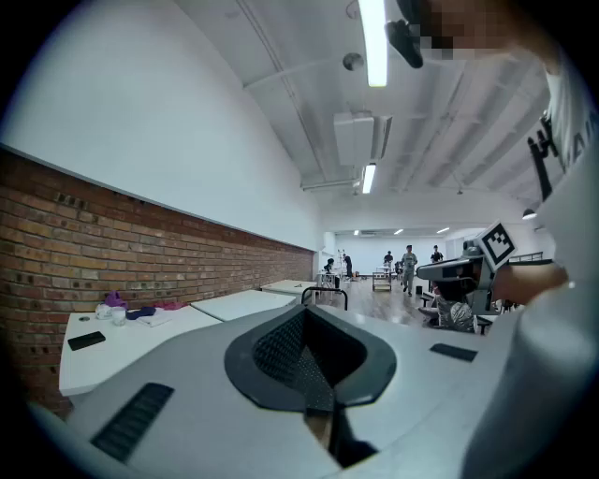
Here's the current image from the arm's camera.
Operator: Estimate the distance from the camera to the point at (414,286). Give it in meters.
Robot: 4.13 metres
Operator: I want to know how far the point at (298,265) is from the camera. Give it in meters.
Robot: 3.12 metres
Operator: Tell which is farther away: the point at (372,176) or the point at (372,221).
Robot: the point at (372,221)
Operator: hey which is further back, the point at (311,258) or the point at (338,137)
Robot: the point at (311,258)
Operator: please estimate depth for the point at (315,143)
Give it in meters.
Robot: 2.30 metres
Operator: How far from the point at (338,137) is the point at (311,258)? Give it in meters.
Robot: 3.22 metres
